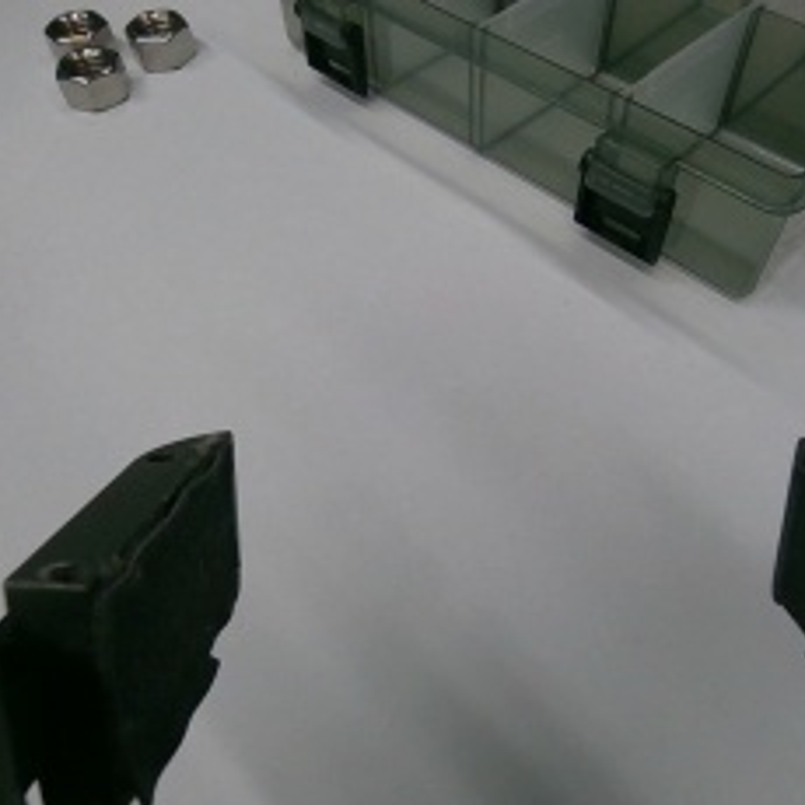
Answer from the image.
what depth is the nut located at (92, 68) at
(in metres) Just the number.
0.268

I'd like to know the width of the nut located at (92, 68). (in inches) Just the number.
0.9

